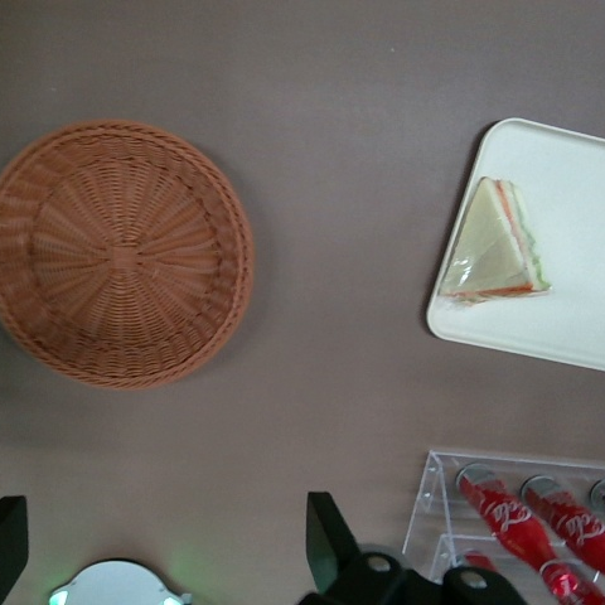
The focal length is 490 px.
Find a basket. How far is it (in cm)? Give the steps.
Position in the image: (116, 238)
Endpoints: (116, 121), (116, 387)
Apparent size = 387 - 121 = 266 px
Physical size ~ 28.9 cm
Depth = focal length * physical size / apparent size = 490 * 28.9 / 266 = 53.2 cm
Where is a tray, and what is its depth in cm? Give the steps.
Position in the image: (576, 179)
Endpoints: (529, 354), (573, 133)
Apparent size = sqrt((573 - 529)**2 + (354 - 133)**2) = 225 px
Physical size ~ 26.9 cm
Depth = focal length * physical size / apparent size = 490 * 26.9 / 225 = 58.6 cm
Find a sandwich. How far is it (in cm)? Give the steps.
Position in the image: (494, 264)
Endpoints: (481, 181), (495, 296)
Apparent size = sqrt((495 - 481)**2 + (296 - 181)**2) = 116 px
Physical size ~ 13.9 cm
Depth = focal length * physical size / apparent size = 490 * 13.9 / 116 = 58.7 cm
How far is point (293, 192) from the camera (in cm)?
56.2
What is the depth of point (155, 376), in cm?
55.7
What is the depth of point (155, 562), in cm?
67.6
